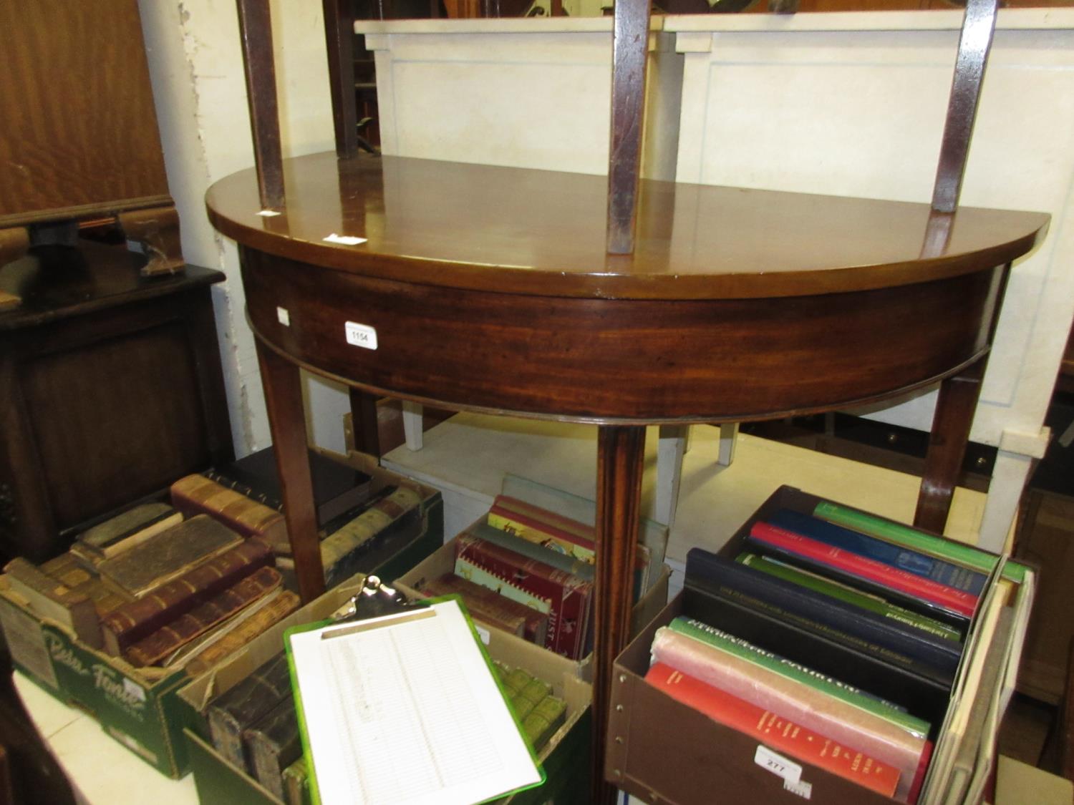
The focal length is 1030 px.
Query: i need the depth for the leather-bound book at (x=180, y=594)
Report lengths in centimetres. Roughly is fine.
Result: It's about 101 centimetres away.
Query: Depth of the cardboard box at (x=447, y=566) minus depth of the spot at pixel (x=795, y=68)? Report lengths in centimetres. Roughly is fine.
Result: Estimated 19 centimetres.
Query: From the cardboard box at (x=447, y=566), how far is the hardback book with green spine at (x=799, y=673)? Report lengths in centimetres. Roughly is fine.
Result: ~44 centimetres
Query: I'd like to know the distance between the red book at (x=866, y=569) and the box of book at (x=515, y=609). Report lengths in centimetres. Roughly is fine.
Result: They're about 35 centimetres apart.
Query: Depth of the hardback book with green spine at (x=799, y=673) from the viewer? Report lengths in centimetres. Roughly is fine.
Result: 79 centimetres or so.
